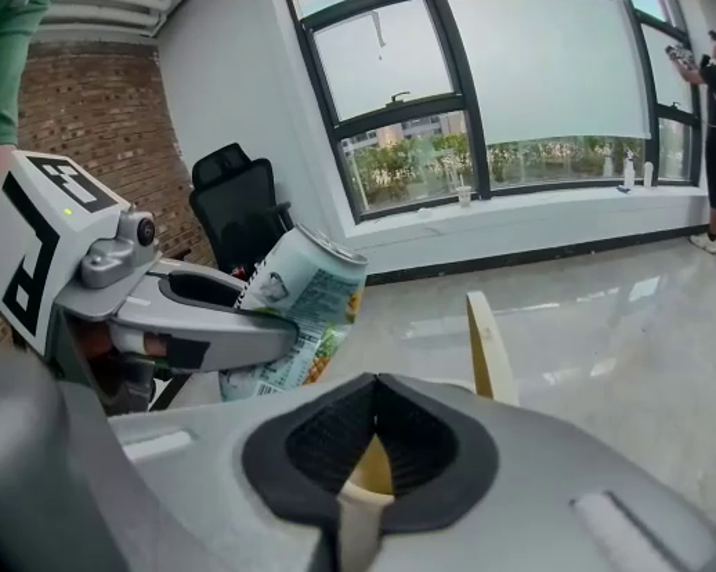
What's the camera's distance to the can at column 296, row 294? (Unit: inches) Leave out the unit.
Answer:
5.1
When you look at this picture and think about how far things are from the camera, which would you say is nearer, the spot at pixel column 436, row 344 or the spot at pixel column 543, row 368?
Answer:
spot at pixel column 543, row 368
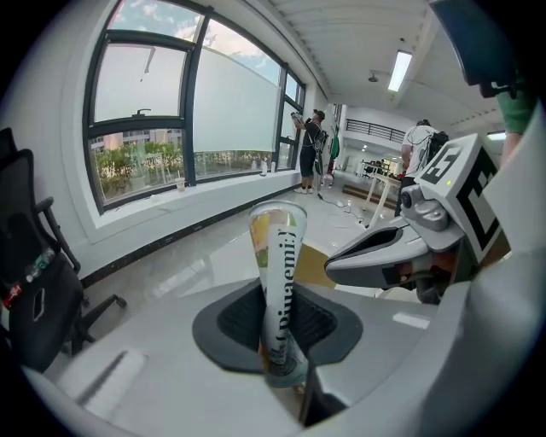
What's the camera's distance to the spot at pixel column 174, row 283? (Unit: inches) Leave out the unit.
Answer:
26.6
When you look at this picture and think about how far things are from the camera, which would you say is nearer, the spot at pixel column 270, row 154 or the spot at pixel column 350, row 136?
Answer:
spot at pixel column 270, row 154
